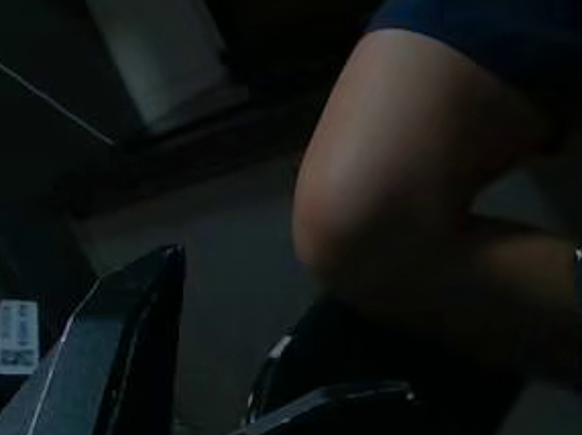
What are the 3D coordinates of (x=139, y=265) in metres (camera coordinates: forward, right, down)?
(0.099, -0.018, 0.005)

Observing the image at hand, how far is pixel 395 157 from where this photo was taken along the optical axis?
0.577 meters

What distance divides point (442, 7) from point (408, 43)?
0.047 m

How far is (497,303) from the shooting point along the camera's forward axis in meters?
0.581

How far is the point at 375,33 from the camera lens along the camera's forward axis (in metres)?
0.637

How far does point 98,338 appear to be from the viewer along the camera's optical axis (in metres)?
0.084

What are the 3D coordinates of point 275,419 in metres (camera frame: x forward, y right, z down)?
(0.280, -0.005, 0.067)

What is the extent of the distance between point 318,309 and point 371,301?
0.040m

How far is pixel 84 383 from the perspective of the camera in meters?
0.079

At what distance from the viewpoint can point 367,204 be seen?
573 mm

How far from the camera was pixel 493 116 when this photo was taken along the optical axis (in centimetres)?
61.5

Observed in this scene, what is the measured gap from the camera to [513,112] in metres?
0.628

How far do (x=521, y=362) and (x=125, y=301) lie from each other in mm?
559

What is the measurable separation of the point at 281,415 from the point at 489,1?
45.6cm

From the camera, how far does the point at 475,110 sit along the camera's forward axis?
23.90 inches

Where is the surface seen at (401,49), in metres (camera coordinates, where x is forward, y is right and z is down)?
(0.614, 0.085, -0.129)

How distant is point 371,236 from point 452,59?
0.154 metres
